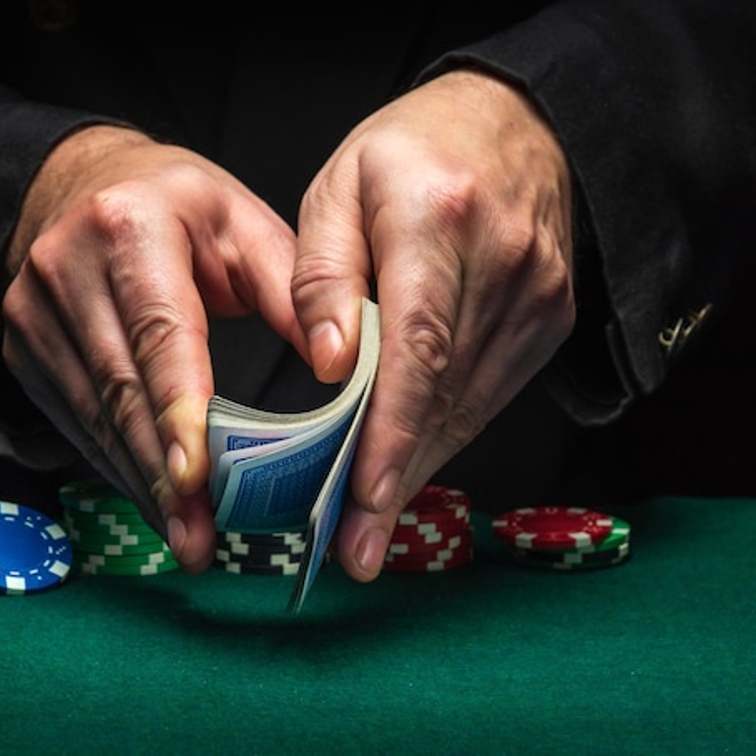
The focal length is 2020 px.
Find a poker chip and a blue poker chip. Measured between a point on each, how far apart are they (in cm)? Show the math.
Poker chip: at (569, 534), depth ≈ 63.7 cm
Blue poker chip: at (10, 547), depth ≈ 61.9 cm
Gap in the image plane ≈ 17.4 cm
Depth gap = 63.7 - 61.9 = 1.8 cm
Total distance = sqrt(gap in the image plane^2 + depth gap^2) = sqrt(17.4^2 + 1.8^2) = 17.5 cm
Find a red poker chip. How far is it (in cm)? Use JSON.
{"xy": [552, 527], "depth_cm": 65.5}
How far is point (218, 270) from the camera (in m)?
0.63
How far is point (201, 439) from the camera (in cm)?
55.0
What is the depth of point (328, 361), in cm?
57.3
